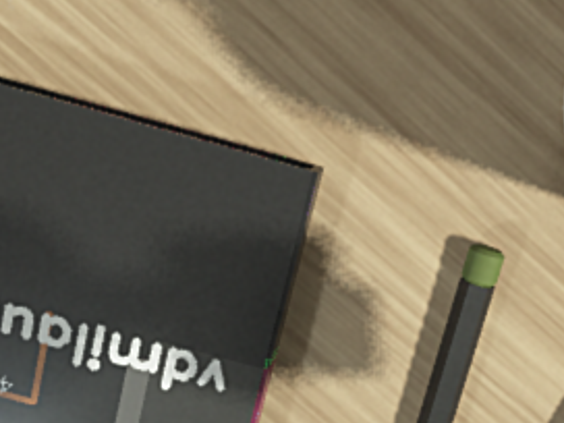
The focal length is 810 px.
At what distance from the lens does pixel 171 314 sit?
0.19 meters

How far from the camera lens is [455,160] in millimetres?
185

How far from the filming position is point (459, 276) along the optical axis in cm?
18.9

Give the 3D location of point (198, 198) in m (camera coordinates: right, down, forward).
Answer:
(-0.018, -0.003, 0.185)

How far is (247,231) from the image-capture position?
0.18m

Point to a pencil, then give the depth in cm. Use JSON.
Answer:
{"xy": [444, 392], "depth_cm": 18.6}

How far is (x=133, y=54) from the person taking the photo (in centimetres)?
19.4

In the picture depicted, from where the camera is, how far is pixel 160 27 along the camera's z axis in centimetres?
19.2

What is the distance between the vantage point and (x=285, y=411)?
0.20 m

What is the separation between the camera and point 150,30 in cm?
19.2
